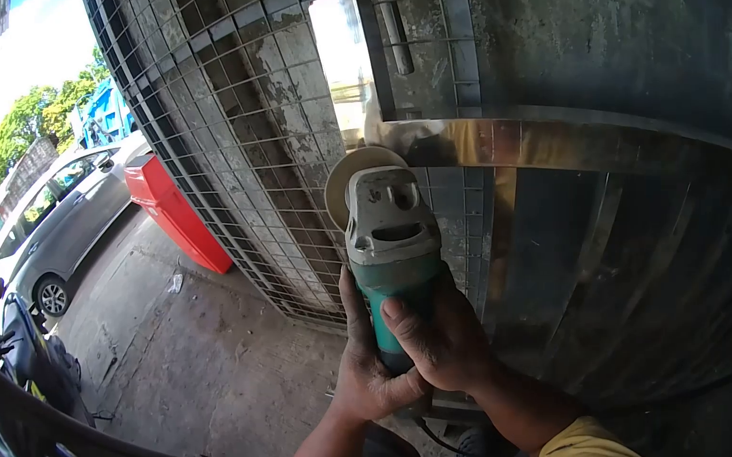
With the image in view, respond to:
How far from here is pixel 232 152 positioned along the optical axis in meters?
0.592

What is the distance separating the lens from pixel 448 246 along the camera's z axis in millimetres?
701

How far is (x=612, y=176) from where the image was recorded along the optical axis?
222 mm

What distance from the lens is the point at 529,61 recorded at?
341 mm

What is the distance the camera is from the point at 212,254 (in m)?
1.270

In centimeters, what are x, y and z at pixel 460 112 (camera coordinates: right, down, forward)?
(11.5, -14.1, 32.4)

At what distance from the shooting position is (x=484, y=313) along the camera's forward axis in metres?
0.407

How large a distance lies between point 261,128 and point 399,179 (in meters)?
0.473

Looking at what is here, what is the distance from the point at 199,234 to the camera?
46.88 inches

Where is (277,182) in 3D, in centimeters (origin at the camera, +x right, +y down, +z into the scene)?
(-20.6, -10.7, 65.7)

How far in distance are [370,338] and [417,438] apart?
744 millimetres

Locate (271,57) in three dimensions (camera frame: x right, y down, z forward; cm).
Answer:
(-18.0, -32.3, 46.8)

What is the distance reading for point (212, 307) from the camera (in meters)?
1.281

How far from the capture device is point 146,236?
1.883 meters
